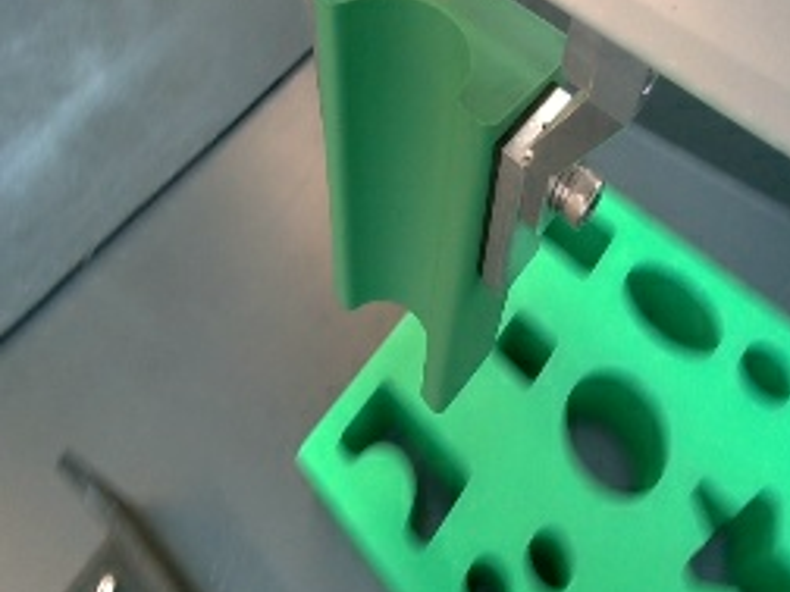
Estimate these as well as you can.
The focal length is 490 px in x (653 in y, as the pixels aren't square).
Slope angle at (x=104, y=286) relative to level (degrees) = 0
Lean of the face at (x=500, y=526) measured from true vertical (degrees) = 89
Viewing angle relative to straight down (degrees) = 33
